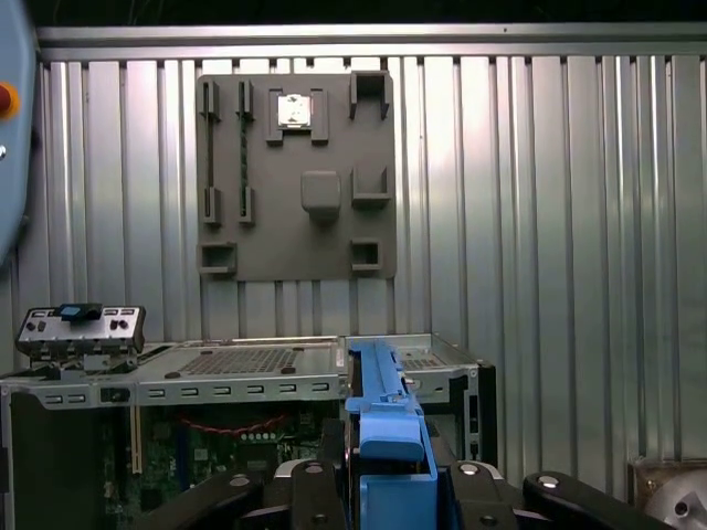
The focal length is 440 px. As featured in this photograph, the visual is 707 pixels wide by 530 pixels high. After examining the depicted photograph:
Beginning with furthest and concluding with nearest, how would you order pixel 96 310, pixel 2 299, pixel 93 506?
pixel 2 299
pixel 93 506
pixel 96 310

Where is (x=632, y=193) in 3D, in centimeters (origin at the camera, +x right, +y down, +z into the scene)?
(30.8, -8.5, 47.8)

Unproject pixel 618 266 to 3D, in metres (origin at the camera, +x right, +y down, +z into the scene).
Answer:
(0.291, -0.004, 0.476)

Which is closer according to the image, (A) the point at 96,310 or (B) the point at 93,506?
(A) the point at 96,310

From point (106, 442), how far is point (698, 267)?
66.3 cm

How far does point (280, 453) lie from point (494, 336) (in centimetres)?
25.8

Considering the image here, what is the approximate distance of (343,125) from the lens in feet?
1.50

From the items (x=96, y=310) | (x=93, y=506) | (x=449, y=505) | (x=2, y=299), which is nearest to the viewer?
(x=449, y=505)

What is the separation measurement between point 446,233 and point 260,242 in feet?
0.65

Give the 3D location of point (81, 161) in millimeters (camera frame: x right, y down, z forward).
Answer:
(-288, -115, 458)

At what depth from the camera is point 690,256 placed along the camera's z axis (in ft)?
1.57

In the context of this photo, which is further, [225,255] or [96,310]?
[225,255]

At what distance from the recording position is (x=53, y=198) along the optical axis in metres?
0.46

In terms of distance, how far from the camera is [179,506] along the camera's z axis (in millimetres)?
93

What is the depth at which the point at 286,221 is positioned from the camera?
45.8 cm

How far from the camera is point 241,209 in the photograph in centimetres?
43.6

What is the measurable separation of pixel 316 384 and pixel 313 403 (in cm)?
16.6

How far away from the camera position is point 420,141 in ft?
1.54

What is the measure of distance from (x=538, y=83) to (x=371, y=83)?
0.615 ft

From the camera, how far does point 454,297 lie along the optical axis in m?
0.47

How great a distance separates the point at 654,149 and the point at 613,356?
0.766 ft

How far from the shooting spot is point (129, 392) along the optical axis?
0.29m

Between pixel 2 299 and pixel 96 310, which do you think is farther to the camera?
pixel 2 299
